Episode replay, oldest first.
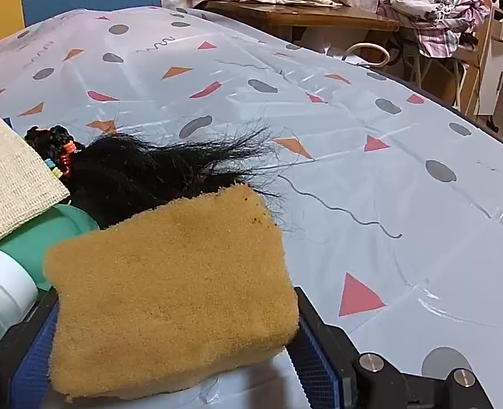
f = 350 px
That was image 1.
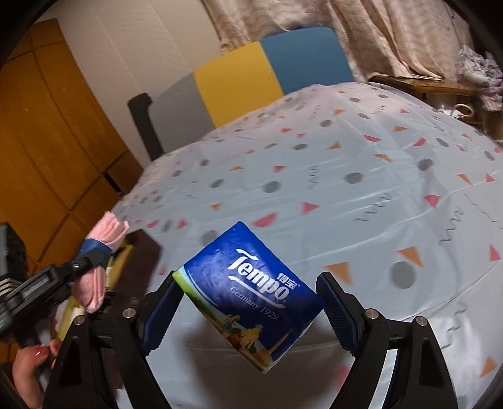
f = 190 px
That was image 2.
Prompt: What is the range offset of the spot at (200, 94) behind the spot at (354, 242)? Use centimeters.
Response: 63.8 centimetres

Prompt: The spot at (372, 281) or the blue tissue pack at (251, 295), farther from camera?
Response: the spot at (372, 281)

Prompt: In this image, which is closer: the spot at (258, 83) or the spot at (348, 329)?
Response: the spot at (348, 329)

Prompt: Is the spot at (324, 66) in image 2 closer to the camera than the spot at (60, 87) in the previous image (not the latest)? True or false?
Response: false

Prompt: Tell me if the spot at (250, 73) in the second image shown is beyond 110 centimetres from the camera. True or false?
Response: false

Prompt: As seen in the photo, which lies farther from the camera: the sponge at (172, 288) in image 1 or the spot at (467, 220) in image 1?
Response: the spot at (467, 220) in image 1

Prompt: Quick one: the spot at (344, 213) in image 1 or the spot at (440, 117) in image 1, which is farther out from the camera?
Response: the spot at (440, 117) in image 1

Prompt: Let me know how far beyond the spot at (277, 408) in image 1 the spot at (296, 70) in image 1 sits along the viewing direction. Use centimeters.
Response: 30.2 centimetres

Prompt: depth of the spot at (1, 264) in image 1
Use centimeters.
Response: 11.8 centimetres

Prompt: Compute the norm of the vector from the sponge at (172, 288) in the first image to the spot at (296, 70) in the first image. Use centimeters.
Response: 38.1 centimetres

